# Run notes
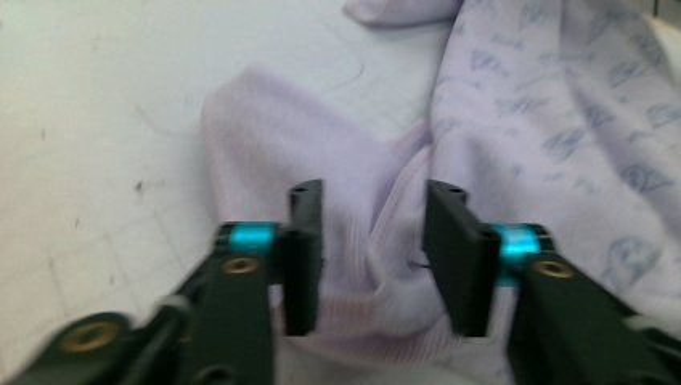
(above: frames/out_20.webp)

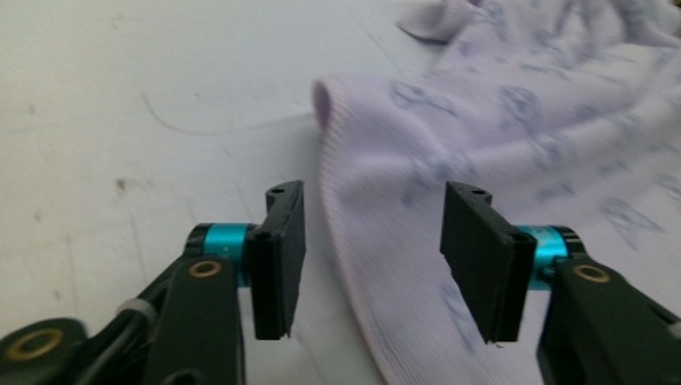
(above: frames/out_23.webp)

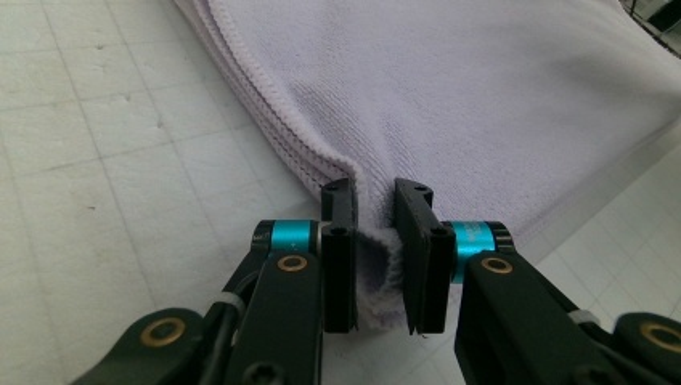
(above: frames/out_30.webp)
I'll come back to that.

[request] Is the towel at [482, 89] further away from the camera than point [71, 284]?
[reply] Yes
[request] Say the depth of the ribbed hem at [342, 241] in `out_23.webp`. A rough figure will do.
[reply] Approximately 111 millimeters
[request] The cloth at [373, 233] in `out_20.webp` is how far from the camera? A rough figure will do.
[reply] Approximately 151 millimeters
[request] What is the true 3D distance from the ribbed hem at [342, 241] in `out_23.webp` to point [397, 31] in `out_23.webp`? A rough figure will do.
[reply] Approximately 195 millimeters
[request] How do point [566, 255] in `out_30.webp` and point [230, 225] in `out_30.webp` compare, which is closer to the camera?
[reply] Point [230, 225] in `out_30.webp`
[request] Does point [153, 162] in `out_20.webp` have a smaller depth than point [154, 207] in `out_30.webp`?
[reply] No
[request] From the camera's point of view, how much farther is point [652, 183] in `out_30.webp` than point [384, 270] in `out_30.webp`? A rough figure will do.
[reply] Approximately 110 millimeters
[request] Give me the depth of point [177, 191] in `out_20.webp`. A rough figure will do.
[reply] Approximately 158 millimeters
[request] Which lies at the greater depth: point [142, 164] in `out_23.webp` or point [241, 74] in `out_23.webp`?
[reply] Point [241, 74] in `out_23.webp`
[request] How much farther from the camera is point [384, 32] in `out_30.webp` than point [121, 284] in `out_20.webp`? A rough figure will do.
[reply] 45 millimeters
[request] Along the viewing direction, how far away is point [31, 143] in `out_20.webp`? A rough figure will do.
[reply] Approximately 160 millimeters
